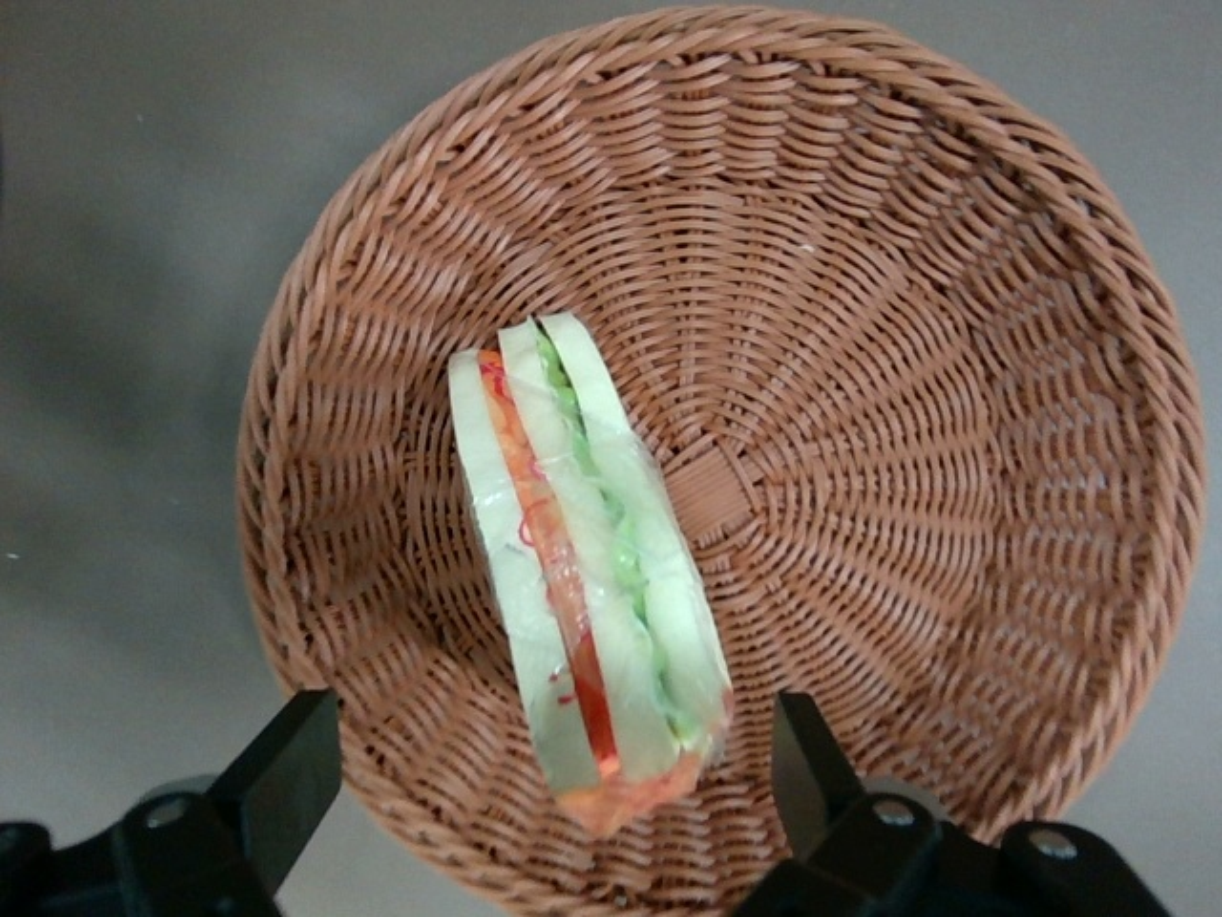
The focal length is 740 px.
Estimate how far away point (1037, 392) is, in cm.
24.7
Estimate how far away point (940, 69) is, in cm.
21.0
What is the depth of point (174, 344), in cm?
27.3
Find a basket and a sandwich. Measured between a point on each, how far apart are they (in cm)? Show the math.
Basket: pixel (881, 316), depth ≈ 25.6 cm
Sandwich: pixel (621, 677), depth ≈ 16.7 cm
Offset in the image plane ≈ 13.5 cm
Depth offset = 25.6 - 16.7 = 8.9 cm
Distance = √(offset in the image plane² + depth offset²) = √(13.5² + 8.9²) = 16.2 cm
